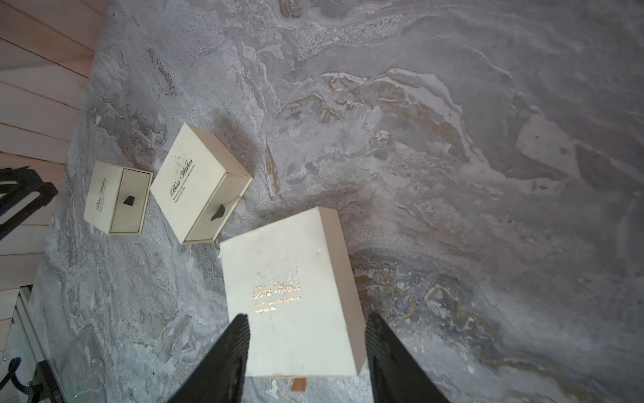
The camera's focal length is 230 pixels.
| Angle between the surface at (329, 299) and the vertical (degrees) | 88 |
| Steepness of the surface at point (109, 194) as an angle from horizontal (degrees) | 1 |
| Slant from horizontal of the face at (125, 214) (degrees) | 84 |
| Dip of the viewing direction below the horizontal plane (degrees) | 65 |
